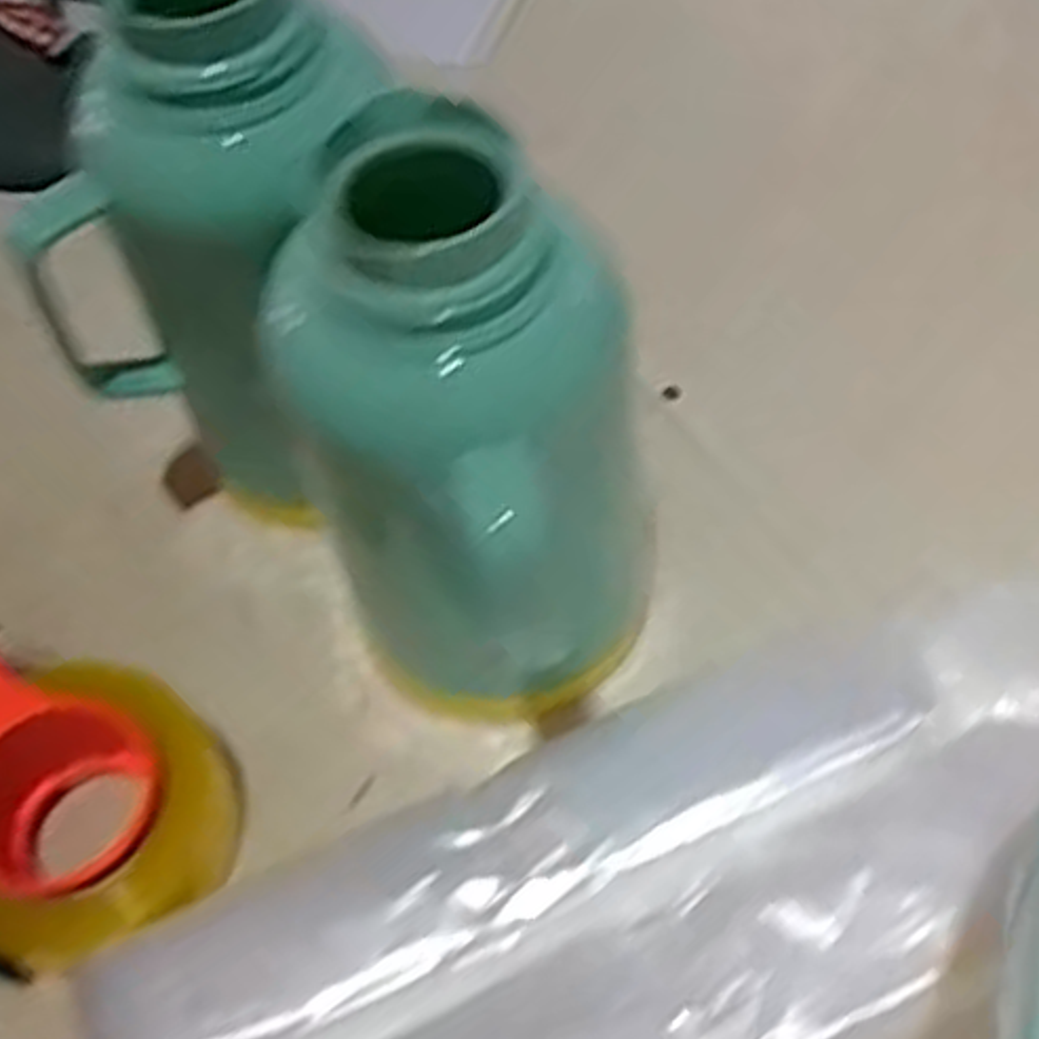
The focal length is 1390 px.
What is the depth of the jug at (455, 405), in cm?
52.6
